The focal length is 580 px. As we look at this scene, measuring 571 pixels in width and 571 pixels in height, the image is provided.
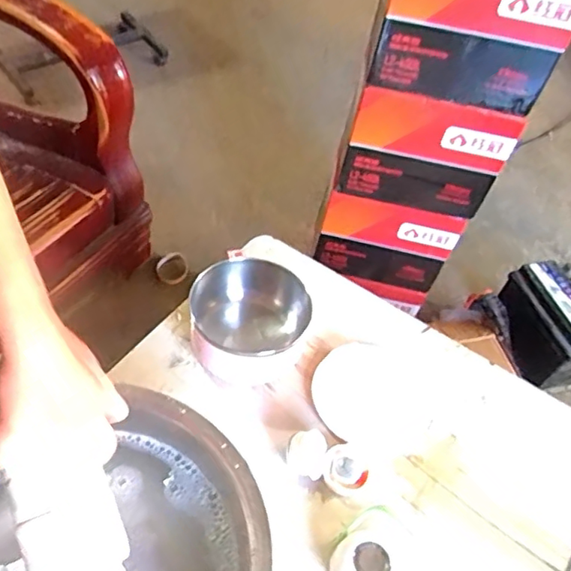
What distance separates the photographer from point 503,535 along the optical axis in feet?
2.034

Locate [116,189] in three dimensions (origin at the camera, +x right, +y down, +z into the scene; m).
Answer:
(-0.338, -0.191, 1.149)

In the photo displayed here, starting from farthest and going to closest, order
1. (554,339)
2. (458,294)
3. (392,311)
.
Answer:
1. (458,294)
2. (554,339)
3. (392,311)

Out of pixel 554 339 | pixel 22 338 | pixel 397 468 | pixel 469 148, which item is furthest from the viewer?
pixel 554 339

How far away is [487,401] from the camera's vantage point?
2.402 ft

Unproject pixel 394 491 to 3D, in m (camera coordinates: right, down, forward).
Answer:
(0.121, 0.230, 0.640)

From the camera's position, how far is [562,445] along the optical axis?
69.6 cm

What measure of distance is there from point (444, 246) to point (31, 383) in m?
0.843

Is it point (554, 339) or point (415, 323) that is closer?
point (415, 323)

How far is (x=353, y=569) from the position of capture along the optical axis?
0.552 metres

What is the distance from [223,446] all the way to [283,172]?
121.6 centimetres

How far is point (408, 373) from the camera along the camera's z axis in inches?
29.21

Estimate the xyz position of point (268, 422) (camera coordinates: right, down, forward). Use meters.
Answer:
(-0.020, 0.162, 0.671)

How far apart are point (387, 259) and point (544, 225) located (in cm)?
70.3

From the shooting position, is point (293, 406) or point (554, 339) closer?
point (293, 406)

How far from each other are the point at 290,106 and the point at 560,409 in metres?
1.454

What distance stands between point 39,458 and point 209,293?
314mm

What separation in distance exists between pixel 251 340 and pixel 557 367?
72.8cm

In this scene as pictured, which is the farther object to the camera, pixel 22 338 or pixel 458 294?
pixel 458 294

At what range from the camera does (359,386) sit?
0.717 metres

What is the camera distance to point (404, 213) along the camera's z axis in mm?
1044

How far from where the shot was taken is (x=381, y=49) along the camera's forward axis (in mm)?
872

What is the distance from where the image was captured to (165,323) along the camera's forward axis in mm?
758
